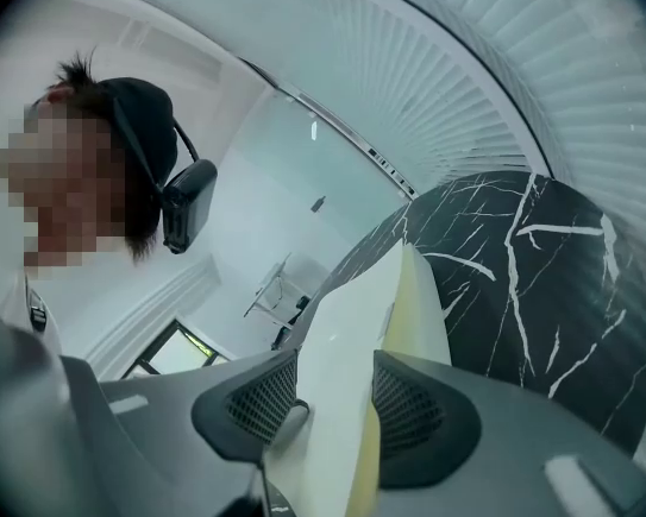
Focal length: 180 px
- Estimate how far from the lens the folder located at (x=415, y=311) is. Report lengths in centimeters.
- 15.5 centimeters
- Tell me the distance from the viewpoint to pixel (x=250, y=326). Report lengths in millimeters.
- 3162 millimeters
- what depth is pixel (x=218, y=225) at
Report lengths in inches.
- 106.9 inches
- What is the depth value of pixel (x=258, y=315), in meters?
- 3.406 meters
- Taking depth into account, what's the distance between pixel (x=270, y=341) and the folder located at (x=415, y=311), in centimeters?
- 361.3 centimeters
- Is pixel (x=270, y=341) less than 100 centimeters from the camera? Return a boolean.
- false
